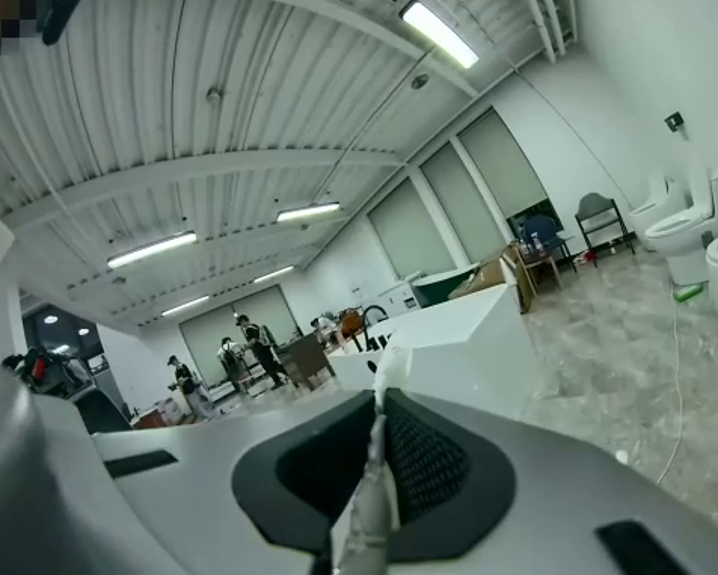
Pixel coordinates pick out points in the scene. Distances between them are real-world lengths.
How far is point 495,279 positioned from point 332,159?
2623 millimetres

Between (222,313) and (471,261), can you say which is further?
(222,313)

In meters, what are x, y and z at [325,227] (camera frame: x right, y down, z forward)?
(-0.835, -1.455, 5.417)

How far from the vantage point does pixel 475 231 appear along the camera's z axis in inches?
140.16

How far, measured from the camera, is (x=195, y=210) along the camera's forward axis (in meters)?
2.746

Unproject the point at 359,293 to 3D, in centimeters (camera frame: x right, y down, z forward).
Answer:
(1.4, 14.8, 556.6)

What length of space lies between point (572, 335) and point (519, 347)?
55.3cm

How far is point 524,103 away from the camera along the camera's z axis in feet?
6.920

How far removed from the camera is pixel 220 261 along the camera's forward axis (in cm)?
461.8

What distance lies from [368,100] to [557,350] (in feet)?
10.358

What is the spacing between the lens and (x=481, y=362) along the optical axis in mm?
914

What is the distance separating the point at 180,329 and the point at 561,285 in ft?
23.975

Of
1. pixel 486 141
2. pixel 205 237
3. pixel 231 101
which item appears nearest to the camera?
pixel 231 101

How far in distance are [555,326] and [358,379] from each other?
1.690 m

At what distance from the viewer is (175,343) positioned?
4766 mm

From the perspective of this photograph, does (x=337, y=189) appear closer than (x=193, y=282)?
Yes

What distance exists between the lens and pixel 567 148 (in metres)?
1.954

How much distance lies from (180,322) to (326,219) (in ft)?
14.119

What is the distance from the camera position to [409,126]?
3.042 meters

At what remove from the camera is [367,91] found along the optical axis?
2106mm

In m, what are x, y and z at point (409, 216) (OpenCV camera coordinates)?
(1.014, -1.449, 4.429)

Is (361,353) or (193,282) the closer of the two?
(361,353)

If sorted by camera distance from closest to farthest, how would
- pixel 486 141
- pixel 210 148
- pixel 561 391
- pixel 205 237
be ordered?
pixel 561 391
pixel 210 148
pixel 486 141
pixel 205 237
